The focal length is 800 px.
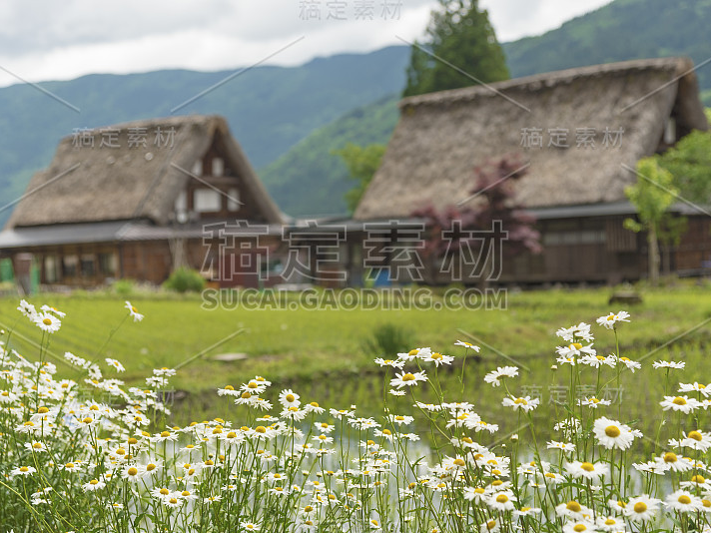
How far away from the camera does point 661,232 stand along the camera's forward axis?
16.4 metres

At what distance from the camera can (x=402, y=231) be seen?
62.1 feet

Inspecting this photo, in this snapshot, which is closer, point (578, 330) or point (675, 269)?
point (578, 330)

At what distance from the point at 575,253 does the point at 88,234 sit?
481 inches

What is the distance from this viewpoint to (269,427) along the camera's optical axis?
2483 mm

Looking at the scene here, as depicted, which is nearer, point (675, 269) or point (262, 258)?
point (675, 269)

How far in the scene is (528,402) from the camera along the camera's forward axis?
2034 mm

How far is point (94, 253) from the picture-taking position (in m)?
21.2

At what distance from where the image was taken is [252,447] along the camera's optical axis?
2.38 m

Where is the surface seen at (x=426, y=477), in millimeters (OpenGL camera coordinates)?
(209, -618, -2349)

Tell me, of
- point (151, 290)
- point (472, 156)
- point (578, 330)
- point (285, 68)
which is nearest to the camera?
point (578, 330)

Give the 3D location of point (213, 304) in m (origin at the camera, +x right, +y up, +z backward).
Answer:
(-2.34, -0.63, -13.18)

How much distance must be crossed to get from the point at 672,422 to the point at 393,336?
8.47ft

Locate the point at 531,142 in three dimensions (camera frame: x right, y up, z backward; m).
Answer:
(4.20, 2.96, -19.15)

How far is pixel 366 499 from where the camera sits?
241 cm

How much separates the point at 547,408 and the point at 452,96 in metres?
17.2

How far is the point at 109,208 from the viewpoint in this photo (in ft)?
68.5

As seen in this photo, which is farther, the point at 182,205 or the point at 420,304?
the point at 182,205

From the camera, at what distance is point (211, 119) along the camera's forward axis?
21.5m

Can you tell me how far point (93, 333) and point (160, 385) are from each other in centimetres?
677

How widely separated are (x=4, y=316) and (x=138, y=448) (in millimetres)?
8329

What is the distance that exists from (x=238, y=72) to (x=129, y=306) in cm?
267

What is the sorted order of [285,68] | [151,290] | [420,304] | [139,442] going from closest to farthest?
[139,442], [420,304], [151,290], [285,68]
